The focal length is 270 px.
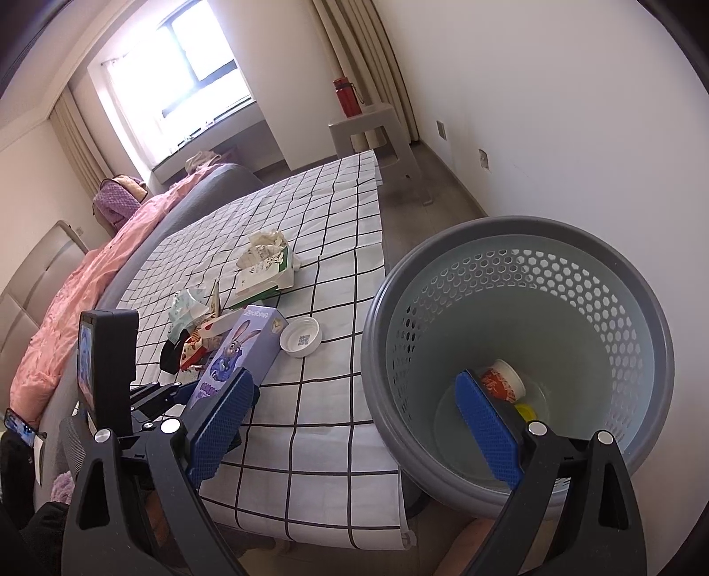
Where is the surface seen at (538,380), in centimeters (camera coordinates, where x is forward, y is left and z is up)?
(31.6, -26.6, -12.1)

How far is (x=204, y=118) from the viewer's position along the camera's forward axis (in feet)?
6.822

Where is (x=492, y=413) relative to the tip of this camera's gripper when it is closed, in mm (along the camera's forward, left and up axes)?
(-52, -45, -2)

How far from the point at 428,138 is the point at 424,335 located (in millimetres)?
1539

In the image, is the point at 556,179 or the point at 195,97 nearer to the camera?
the point at 556,179

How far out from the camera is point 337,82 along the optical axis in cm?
86.5

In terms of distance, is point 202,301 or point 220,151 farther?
point 220,151

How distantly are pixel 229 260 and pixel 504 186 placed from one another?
28.32 inches

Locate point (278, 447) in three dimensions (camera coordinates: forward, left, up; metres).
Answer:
(0.180, 0.059, -0.115)

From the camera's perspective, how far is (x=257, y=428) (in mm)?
197

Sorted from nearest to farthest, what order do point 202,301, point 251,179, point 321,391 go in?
point 321,391 < point 202,301 < point 251,179

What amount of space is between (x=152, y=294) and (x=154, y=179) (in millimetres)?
2583

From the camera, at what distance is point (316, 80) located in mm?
1472

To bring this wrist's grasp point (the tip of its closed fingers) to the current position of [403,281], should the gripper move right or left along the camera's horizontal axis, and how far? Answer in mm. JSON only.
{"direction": "right", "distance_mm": 40}

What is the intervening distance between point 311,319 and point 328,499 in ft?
0.516

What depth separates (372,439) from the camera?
16.4 cm

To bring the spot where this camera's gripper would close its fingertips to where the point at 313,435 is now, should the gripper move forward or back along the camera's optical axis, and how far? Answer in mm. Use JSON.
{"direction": "forward", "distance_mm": 50}

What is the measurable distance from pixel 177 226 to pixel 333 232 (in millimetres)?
741

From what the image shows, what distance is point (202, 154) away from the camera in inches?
76.51

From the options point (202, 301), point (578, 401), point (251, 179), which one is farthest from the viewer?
point (251, 179)

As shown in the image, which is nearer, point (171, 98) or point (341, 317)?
point (341, 317)

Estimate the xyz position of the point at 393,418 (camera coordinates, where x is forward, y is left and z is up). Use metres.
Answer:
(0.148, -0.023, -0.072)

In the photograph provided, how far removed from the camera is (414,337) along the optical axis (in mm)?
266

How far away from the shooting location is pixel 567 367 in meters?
0.255

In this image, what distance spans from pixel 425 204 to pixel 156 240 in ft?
3.564

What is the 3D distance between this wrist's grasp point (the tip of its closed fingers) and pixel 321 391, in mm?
89

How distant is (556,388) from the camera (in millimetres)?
282
